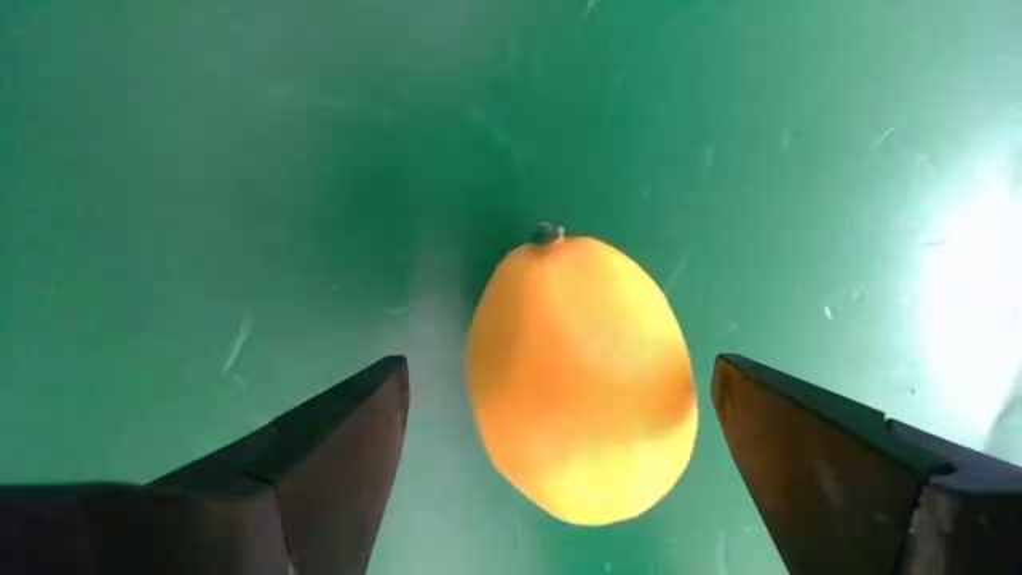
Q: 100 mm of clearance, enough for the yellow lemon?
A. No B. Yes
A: B
